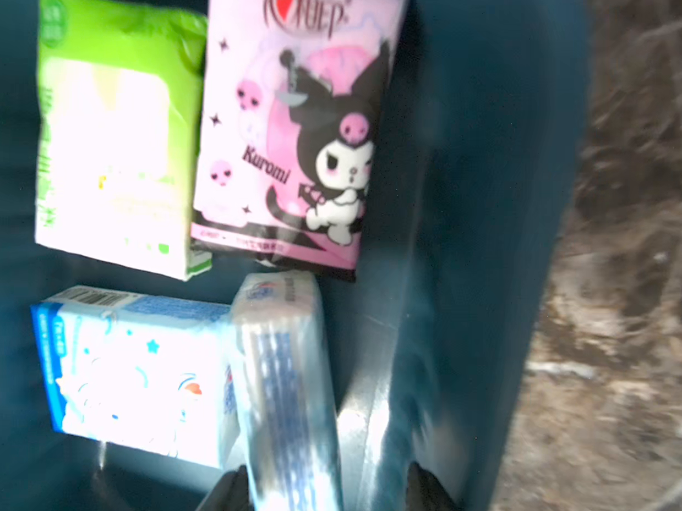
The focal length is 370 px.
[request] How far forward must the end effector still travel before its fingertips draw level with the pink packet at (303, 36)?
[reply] 0.046 meters.
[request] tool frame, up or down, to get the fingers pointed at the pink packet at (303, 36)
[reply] Up.
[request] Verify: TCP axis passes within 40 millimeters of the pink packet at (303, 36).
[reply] No.
